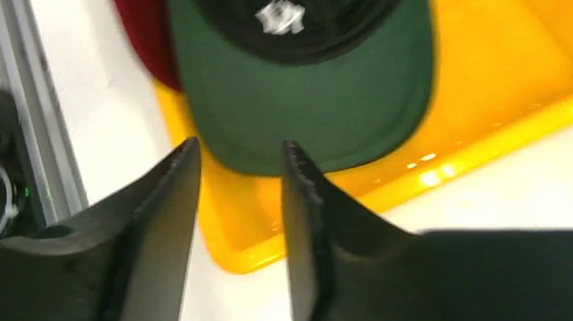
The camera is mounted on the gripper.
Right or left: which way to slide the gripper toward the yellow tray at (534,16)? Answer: Right.
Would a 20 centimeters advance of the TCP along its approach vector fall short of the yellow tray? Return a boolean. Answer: False
